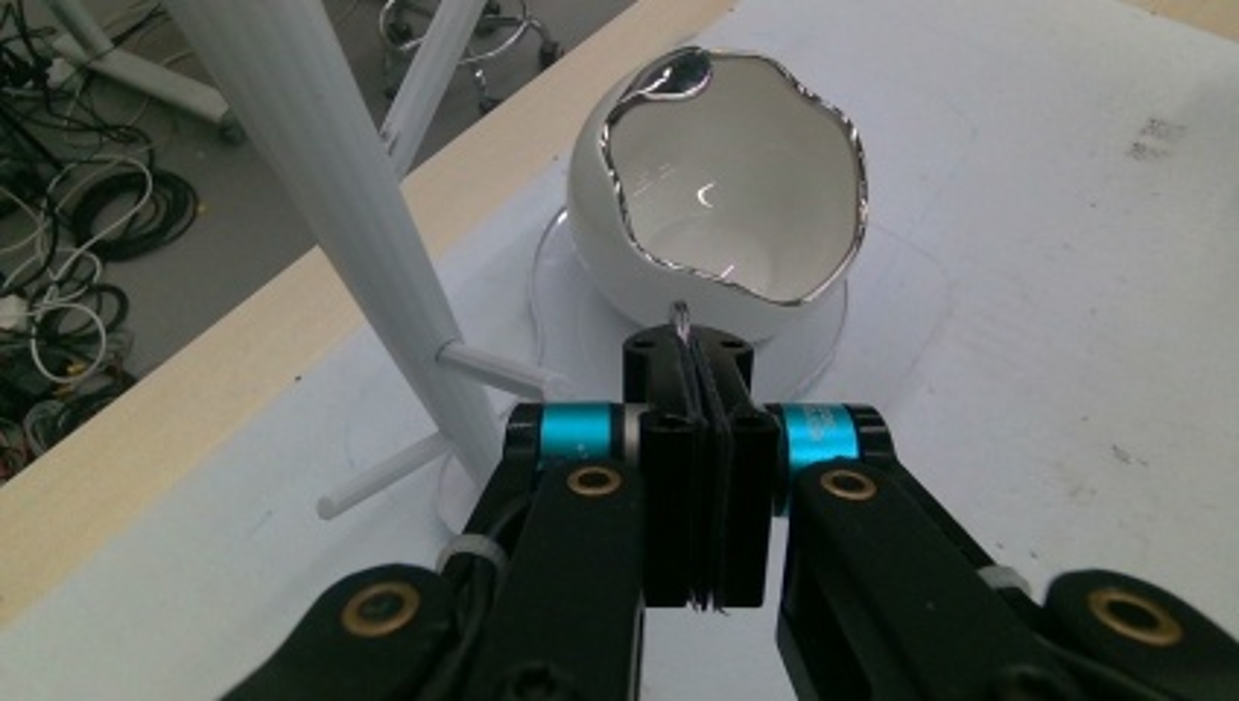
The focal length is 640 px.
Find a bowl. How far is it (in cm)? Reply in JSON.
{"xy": [717, 167], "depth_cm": 31.7}
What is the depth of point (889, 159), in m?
0.398
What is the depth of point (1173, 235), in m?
0.371
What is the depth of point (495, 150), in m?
0.419
